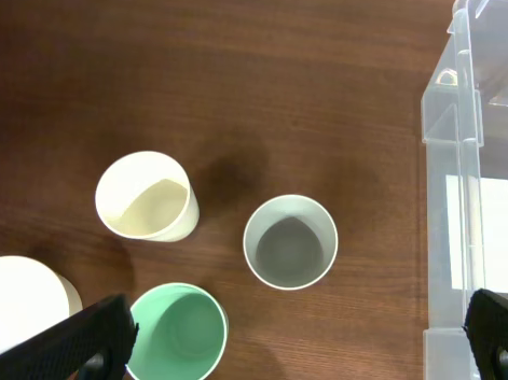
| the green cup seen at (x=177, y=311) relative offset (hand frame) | 121 mm to the left, 181 mm down, 175 mm forward. |
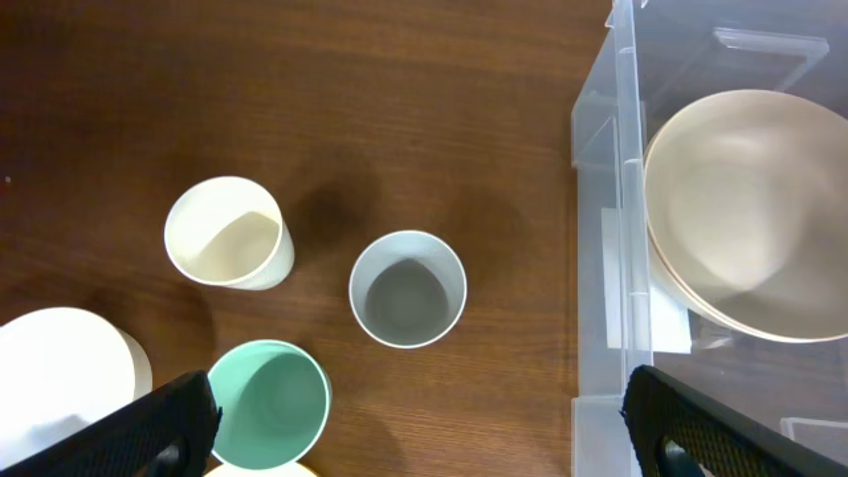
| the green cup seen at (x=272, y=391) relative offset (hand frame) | 119 mm to the left, 180 mm down, 176 mm forward. |
